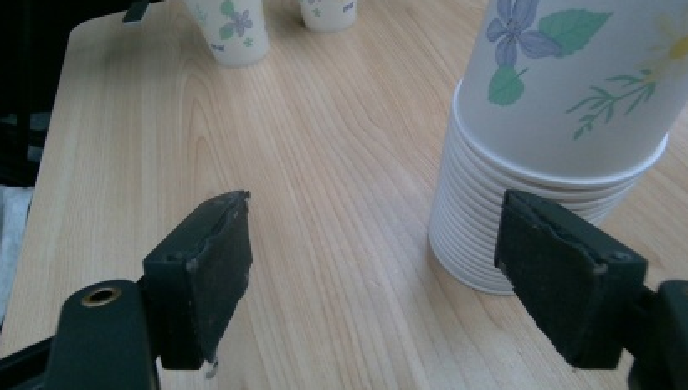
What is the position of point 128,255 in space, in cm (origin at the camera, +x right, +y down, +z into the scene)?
(-13.4, 3.8, 22.6)

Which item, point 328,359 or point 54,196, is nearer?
point 328,359

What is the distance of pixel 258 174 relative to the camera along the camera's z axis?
25.4cm

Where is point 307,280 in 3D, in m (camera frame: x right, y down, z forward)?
(-0.021, 0.048, 0.205)

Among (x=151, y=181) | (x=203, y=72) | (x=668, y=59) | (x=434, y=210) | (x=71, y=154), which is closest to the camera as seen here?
(x=668, y=59)

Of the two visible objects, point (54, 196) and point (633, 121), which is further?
point (54, 196)

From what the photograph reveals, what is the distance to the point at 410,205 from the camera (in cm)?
22.8

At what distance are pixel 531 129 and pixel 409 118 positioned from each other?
17.1 centimetres

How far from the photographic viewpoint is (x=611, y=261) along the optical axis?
0.063 meters

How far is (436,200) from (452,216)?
0.080ft

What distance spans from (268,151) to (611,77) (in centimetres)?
21.5

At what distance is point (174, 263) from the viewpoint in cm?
6.5

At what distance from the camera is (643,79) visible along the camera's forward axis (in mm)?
90

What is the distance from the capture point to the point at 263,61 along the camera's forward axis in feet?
1.103

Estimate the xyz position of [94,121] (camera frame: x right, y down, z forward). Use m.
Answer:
(-0.212, -0.063, 0.308)

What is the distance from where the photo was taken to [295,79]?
31.5cm

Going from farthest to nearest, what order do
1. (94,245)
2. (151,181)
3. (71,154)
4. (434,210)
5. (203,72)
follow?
(203,72) → (71,154) → (151,181) → (94,245) → (434,210)

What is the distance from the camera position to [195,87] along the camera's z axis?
322 mm

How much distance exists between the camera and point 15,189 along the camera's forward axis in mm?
290

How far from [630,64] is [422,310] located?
0.459 feet

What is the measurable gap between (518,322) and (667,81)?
0.424ft

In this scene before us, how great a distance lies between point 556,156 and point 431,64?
224 millimetres
